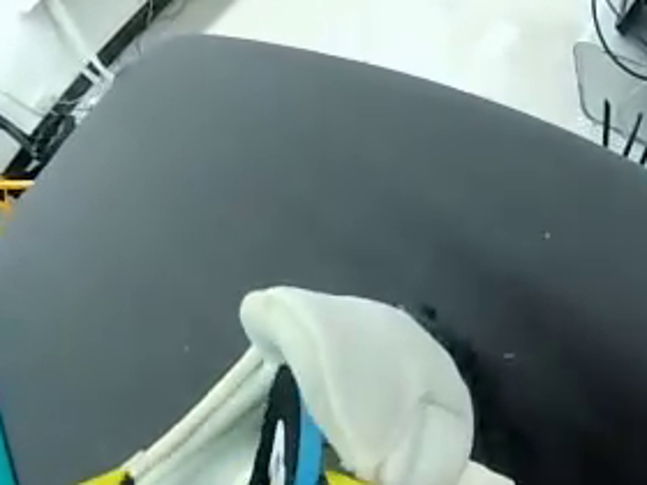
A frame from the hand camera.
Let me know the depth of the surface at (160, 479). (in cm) 13.9 cm
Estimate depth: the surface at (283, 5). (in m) 2.089 m
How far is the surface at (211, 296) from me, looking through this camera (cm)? 28.7 cm
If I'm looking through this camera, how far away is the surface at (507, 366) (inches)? 7.5 in
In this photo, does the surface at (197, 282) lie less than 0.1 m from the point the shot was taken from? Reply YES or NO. NO
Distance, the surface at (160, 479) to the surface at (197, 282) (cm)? 17.0 cm
